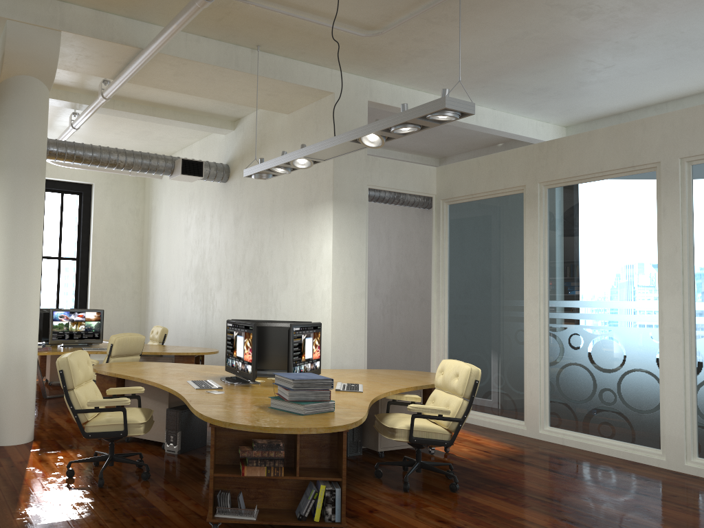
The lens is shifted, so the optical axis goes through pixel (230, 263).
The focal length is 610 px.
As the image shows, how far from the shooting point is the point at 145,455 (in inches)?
226

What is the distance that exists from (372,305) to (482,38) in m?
7.88

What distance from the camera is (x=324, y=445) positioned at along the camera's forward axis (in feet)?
13.4

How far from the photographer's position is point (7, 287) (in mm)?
6059

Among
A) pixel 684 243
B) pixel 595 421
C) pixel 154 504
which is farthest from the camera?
pixel 595 421

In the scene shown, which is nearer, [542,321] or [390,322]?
[542,321]

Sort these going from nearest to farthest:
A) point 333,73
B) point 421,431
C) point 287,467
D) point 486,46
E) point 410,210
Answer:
point 287,467 → point 421,431 → point 486,46 → point 333,73 → point 410,210

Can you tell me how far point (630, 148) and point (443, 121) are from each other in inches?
112

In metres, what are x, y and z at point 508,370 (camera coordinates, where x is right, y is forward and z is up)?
(3.38, 7.41, -1.29)

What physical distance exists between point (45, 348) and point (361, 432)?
4420 mm

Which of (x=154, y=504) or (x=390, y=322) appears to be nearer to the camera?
(x=154, y=504)

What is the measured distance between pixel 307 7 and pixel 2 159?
3.43 m

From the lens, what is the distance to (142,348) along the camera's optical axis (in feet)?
26.8

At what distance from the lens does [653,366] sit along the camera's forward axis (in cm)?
598

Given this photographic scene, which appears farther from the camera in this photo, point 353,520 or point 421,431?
point 421,431

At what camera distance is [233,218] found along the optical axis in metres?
9.95

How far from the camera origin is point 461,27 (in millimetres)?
6463

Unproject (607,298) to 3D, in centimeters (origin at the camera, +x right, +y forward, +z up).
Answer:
(396, 641, -36)

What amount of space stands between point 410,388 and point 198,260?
20.0 ft

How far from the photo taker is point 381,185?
26.3ft

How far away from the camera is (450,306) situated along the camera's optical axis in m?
8.24

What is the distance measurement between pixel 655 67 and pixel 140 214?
31.7 ft

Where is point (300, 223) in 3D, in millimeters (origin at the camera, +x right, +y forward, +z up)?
(952, 8224, 552)
